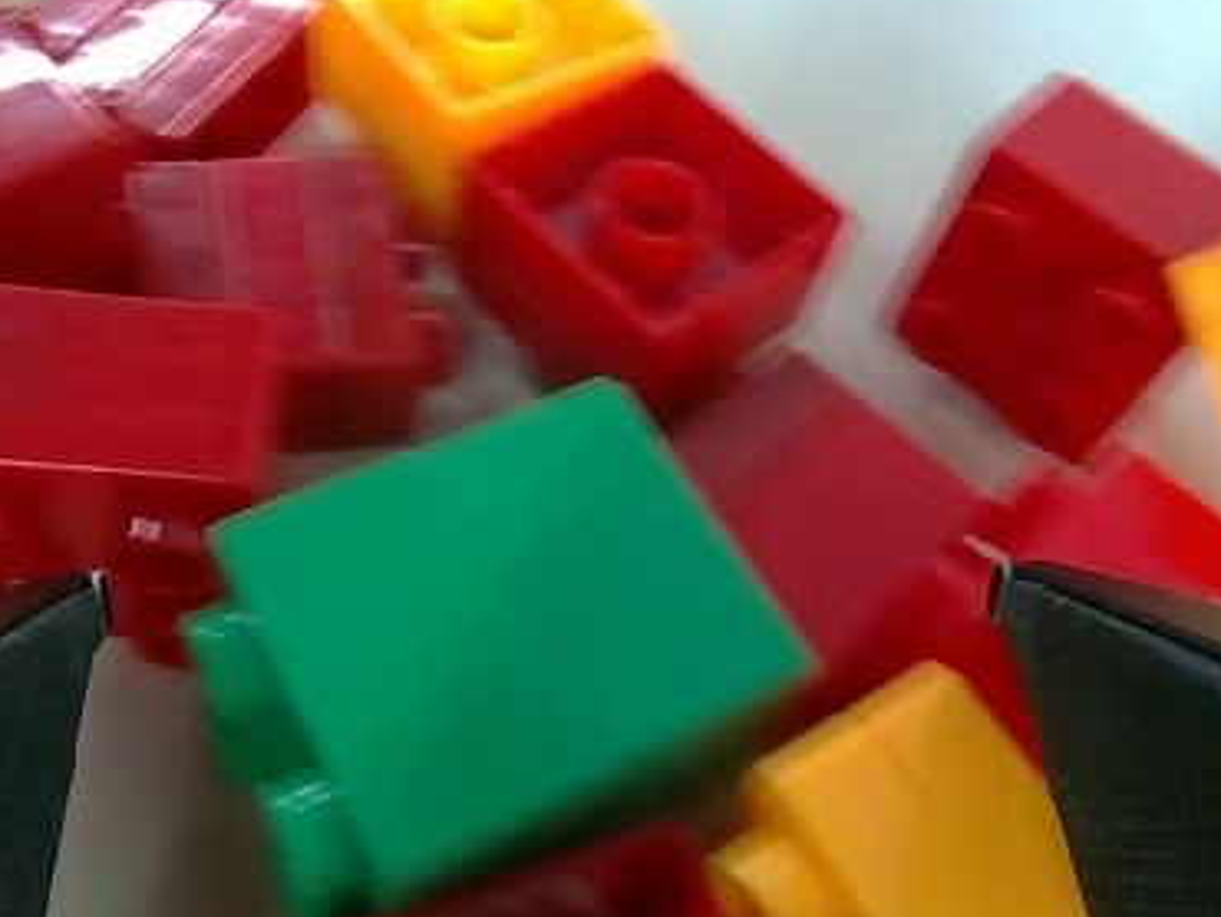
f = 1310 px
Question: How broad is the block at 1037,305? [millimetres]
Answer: 28 millimetres or so.

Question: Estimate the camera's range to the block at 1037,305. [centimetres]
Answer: Its depth is about 14.1 centimetres.

